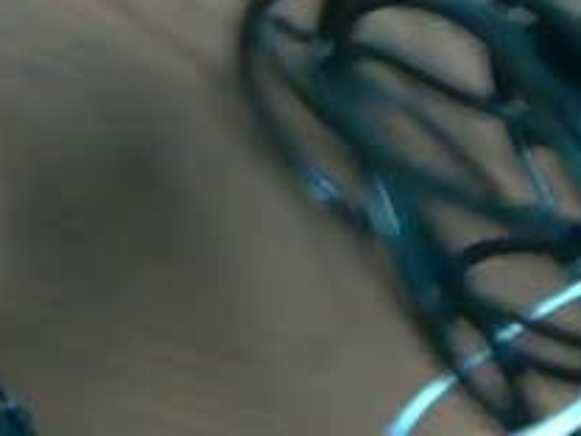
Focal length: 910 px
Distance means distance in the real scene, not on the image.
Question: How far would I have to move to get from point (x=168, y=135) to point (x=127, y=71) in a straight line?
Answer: I'd say 2.3 cm.

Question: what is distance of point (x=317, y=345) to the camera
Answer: Somewhere near 28.0 cm.

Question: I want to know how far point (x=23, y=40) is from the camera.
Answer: It's 26.7 cm away.

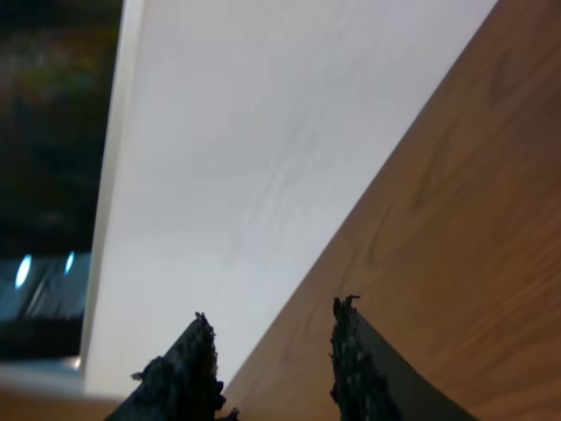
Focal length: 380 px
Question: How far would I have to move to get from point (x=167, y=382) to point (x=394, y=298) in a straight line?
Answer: I'd say 42.2 cm.

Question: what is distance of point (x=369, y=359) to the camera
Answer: Somewhere near 7.0 cm.

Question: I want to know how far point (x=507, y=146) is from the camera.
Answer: It's 35.6 cm away.

